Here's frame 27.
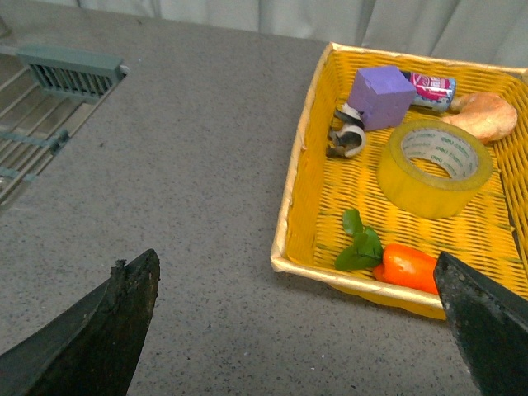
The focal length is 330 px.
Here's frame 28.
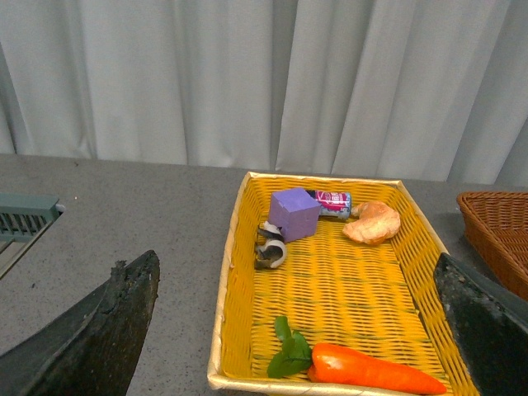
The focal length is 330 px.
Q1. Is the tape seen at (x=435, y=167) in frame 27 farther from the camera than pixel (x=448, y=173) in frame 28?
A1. nope

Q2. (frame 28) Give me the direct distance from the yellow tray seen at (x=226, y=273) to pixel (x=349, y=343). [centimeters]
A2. 16.5

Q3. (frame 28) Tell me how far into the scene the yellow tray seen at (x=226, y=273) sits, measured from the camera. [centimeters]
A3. 37.5

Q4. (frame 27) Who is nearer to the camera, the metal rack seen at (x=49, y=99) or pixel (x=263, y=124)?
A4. pixel (x=263, y=124)

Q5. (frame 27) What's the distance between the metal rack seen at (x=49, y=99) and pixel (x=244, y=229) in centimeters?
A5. 48.7

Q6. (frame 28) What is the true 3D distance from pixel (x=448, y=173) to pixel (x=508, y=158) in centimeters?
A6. 13.6

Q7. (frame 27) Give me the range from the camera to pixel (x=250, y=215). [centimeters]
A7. 36.9

